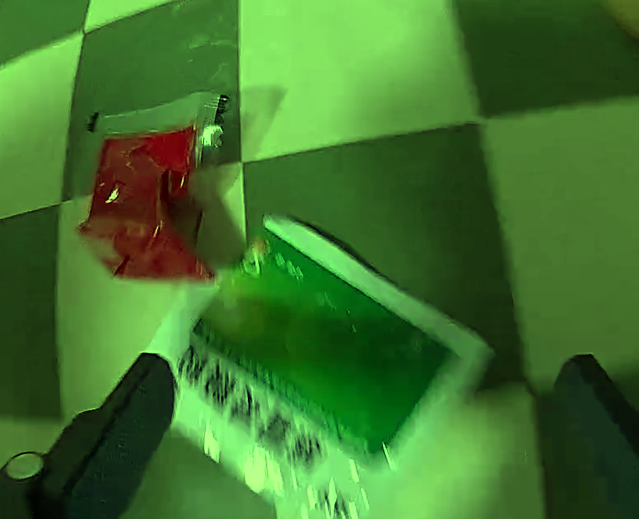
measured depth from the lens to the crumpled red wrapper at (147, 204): 16.2 cm
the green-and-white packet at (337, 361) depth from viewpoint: 14.6 cm
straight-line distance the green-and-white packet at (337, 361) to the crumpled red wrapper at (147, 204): 8.0 cm
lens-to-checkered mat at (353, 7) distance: 16.6 cm
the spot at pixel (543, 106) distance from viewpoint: 14.5 cm
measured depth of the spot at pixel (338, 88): 16.0 cm
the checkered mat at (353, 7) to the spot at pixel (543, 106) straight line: 7.6 cm
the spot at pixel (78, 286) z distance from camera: 16.9 cm
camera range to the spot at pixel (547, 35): 14.8 cm
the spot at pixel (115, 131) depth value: 17.6 cm
